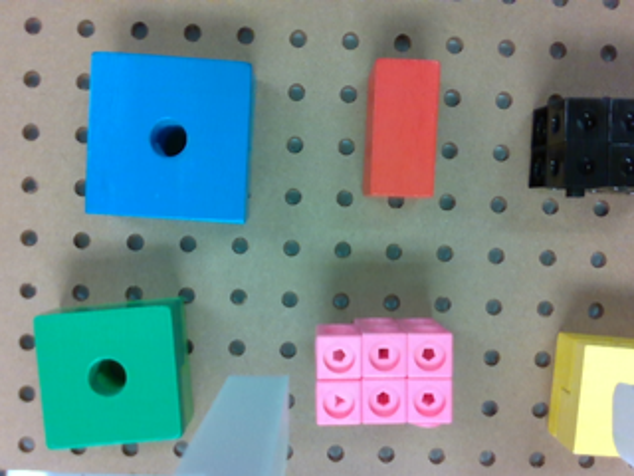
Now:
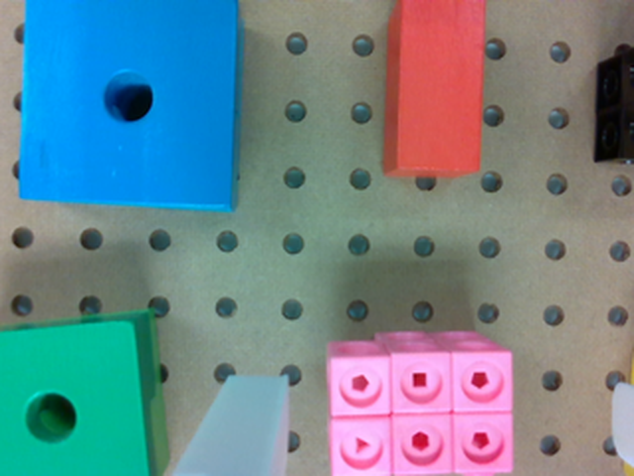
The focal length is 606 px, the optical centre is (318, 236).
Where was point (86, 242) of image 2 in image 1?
[131, 245]
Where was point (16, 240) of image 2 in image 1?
[77, 242]
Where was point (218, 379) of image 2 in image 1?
[232, 352]
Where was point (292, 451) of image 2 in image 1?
[290, 408]
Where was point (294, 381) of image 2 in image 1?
[290, 355]
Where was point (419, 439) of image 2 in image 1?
[382, 397]
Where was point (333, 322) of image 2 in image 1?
[322, 309]
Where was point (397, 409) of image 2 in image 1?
[366, 375]
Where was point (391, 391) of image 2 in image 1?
[361, 361]
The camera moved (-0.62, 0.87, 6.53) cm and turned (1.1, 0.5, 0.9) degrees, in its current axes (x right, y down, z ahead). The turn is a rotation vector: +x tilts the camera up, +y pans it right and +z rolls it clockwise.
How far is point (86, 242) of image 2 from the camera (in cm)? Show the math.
In image 1: (131, 245)
Lens distortion: small
Without the rotation = (131, 245) rotated by (-1.1, -0.5, -0.9) degrees = (125, 260)
Shift in x = 125 − 86 = 39 px
Pixels from centre = 125 − 318 = -193 px
Depth = (focal length × move right − pixels from centre × move ahead) ÷ shift = (606 × (-0.62) − (-193) × 6.53) ÷ 39 = (-375.72 − (-1260.29)) ÷ 39 = 884.57 ÷ 39 = 22.7 cm
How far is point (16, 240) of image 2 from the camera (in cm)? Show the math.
In image 1: (77, 242)
Lens distortion: small
Without the rotation = (77, 242) rotated by (-1.1, -0.5, -0.9) degrees = (71, 258)
Shift in x = 71 − 16 = 55 px
Pixels from centre = 71 − 318 = -247 px
Depth = (focal length × move right − pixels from centre × move ahead) ÷ shift = (606 × (-0.62) − (-247) × 6.53) ÷ 55 = (-375.72 − (-1612.91)) ÷ 55 = 1237.19 ÷ 55 = 22.5 cm
